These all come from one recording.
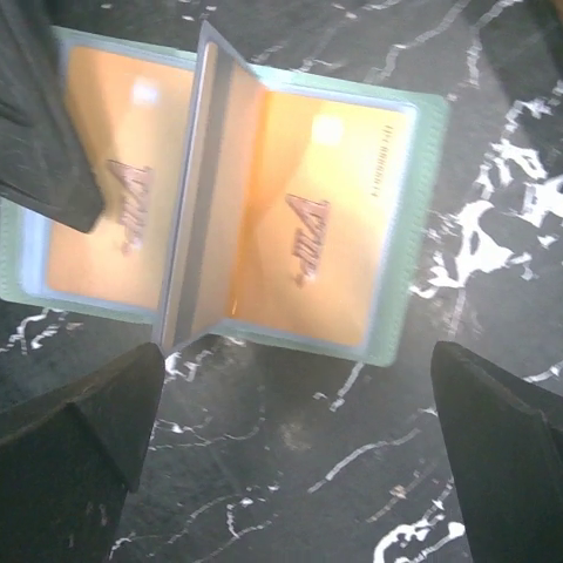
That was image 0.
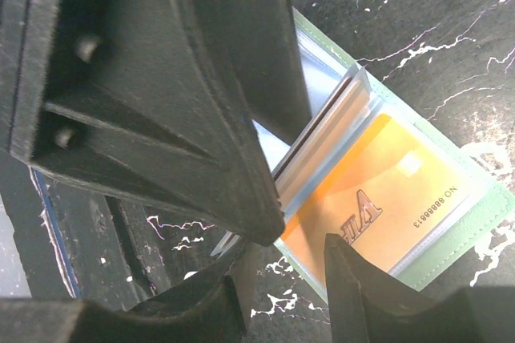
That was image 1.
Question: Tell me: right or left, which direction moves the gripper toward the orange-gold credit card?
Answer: right

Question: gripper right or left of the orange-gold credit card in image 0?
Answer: right

